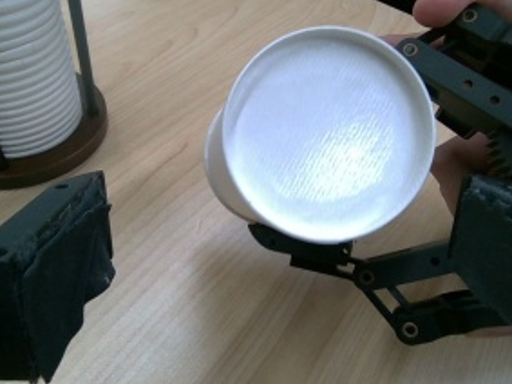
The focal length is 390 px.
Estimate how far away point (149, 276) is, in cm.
20.1
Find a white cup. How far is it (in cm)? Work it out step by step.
Pixel: (321, 134)
Edges: (279, 230), (375, 37)
Apparent span = √((375 − 279)² + (230 − 37)²) = 216 px
Actual span ≈ 5.4 cm
Distance from the camera = focal length × actual span ÷ apparent span = 390 × 5.4 ÷ 216 = 9.8 cm
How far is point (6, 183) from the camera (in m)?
0.219
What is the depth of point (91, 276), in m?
0.088
